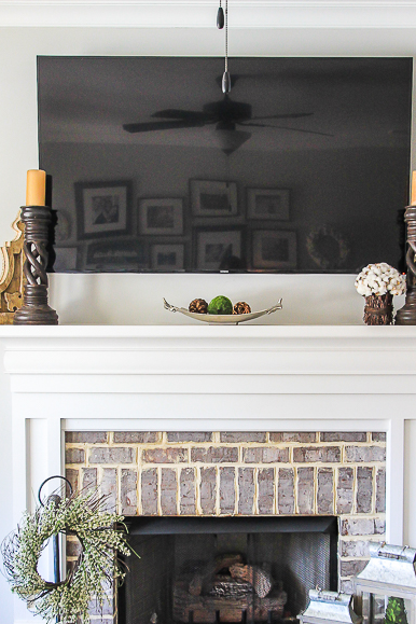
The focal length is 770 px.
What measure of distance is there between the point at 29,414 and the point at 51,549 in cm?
54

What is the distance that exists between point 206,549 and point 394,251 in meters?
1.43

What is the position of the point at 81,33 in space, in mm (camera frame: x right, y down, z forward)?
(-500, -1097, 3197)

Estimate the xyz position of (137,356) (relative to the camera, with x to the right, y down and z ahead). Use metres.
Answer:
(-0.27, 0.17, 2.94)

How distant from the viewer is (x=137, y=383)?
117 inches

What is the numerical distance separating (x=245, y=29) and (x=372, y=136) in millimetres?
667

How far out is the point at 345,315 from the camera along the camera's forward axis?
310 cm

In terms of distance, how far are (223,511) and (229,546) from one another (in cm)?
24

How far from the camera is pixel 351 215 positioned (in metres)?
3.03

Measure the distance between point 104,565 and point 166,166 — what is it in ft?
5.05

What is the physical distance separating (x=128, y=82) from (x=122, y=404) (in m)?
1.24

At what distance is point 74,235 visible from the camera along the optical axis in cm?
307

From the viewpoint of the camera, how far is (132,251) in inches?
121

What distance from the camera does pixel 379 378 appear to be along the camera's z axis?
2.93 m

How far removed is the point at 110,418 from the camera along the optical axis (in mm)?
2988

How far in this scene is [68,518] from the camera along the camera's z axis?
2719 millimetres

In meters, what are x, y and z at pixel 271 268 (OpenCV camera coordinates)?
(0.25, -0.17, 3.04)

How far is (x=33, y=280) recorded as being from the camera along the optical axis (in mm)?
2970
